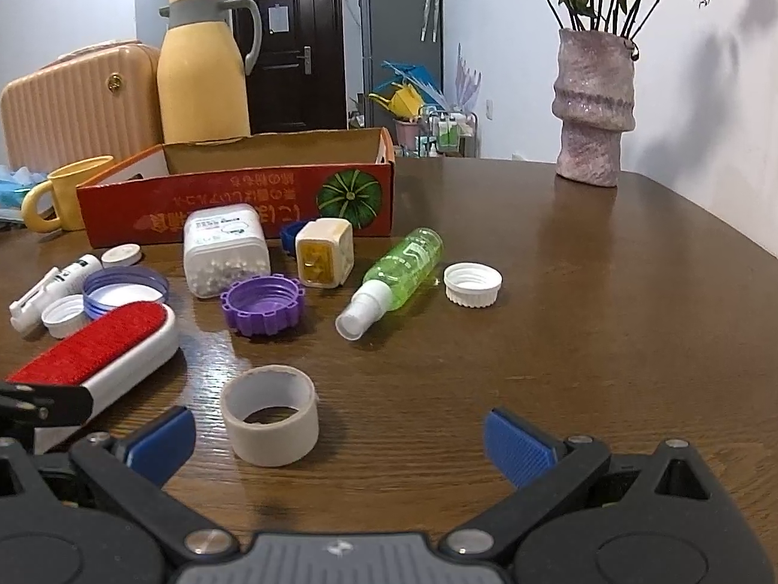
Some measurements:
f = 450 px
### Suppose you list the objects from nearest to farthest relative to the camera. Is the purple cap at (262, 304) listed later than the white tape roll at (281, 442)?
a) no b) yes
b

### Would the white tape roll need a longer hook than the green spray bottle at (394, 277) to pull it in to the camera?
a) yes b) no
b

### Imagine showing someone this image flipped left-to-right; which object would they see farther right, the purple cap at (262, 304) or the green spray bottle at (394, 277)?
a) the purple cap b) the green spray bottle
a

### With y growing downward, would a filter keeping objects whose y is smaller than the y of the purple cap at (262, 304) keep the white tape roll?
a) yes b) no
b

